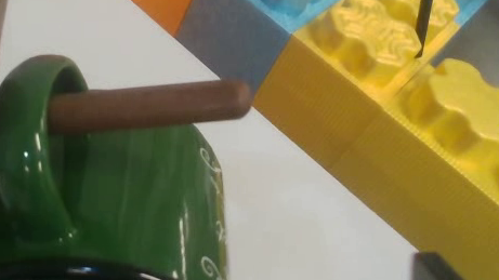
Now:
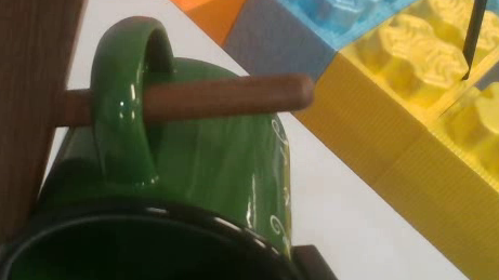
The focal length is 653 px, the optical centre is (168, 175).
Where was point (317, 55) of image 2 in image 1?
[272, 39]
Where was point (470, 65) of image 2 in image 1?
[423, 42]
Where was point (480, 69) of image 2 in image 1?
[433, 46]
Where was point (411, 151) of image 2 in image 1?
[369, 132]
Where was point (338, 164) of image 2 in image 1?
[293, 150]
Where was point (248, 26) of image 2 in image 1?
[201, 11]
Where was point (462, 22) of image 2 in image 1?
out of view
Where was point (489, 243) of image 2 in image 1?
[448, 219]
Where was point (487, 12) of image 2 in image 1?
out of view
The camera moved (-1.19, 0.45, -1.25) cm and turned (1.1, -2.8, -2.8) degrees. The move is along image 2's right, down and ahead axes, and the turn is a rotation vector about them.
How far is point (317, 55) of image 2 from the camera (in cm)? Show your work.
In image 1: (272, 39)
Lens distortion: small
With the camera's turn undone = (272, 39) rotated by (-1.1, 2.8, 2.8) degrees = (311, 57)
Shift in x = 311 − 317 = -6 px, too small to triangulate
Depth ≈ 87.9 cm
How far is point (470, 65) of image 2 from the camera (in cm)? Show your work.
In image 1: (423, 42)
Lens distortion: small
With the camera's turn undone = (423, 42) rotated by (-1.1, 2.8, 2.8) degrees = (466, 66)
Shift in x = 466 − 470 = -4 px, too small to triangulate
Depth ≈ 89.2 cm
